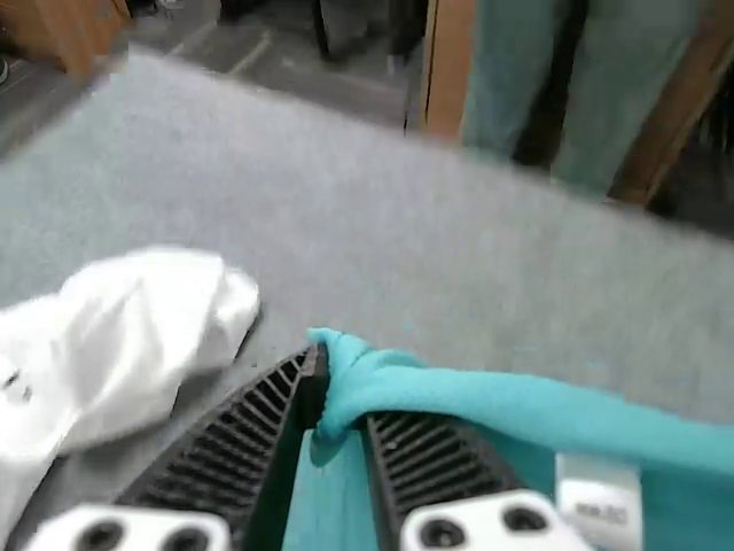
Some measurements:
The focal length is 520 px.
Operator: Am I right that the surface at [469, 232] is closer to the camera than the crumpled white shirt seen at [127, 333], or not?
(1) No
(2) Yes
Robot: (1)
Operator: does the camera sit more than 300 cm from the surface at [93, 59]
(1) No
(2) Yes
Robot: (1)
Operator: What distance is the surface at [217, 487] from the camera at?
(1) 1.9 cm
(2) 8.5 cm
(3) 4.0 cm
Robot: (2)
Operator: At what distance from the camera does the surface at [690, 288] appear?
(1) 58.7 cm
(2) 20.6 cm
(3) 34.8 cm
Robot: (3)
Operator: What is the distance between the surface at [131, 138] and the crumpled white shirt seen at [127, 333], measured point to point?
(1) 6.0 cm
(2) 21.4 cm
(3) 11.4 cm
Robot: (2)
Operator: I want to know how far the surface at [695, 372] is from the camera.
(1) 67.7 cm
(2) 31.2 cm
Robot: (2)
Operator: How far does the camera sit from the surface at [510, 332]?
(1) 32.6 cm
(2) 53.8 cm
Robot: (1)
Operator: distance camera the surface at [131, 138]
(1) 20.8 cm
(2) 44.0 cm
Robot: (2)
